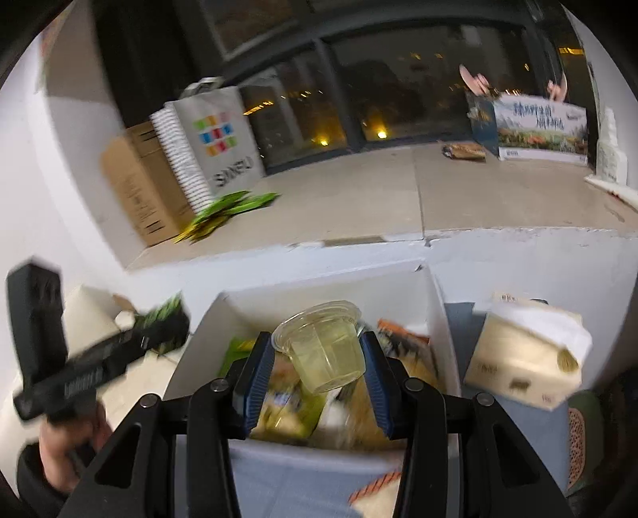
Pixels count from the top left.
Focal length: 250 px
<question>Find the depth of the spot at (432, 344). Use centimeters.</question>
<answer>Approximately 24.7 centimeters.</answer>
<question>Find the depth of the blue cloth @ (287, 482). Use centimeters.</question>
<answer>Approximately 20.7 centimeters.</answer>
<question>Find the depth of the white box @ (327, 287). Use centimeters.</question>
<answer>Approximately 30.2 centimeters.</answer>
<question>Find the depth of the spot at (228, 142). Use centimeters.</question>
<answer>Approximately 70.4 centimeters.</answer>
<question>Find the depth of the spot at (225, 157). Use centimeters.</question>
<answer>Approximately 70.3 centimeters.</answer>
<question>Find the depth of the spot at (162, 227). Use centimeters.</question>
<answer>Approximately 66.6 centimeters.</answer>
